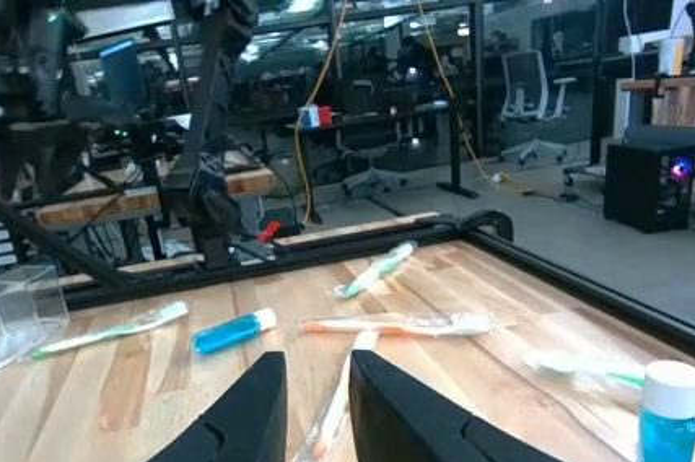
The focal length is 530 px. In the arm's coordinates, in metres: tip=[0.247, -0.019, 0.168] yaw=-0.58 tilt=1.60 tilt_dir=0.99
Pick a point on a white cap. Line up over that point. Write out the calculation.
White cap: pixel (673, 376)
Going straight down, the gripper lands: below the picture
Gap right in the picture ≈ 0.161 m
Gap up in the picture ≈ 0.126 m
Picture right, in the arm's axes = (cos(yaw), sin(yaw)) = (cos(-0.58), sin(-0.58)) = (0.836, -0.548)
Picture up, in the arm's axes = (-sin(yaw), cos(yaw)) = (0.548, 0.836)
Move = gap right × picture right + gap up × picture up = 0.161 × (0.836, -0.548) + 0.126 × (0.548, 0.836) = (0.204, 0.017) m
New position = tip + move = (0.247, -0.019) + (0.204, 0.017) = (0.451, -0.002) m
Distance to move = √(0.204² + 0.017²) = 0.205 m
Lined up before moving (within 0.02 m)? 0.205 ≥ 0.02, so no
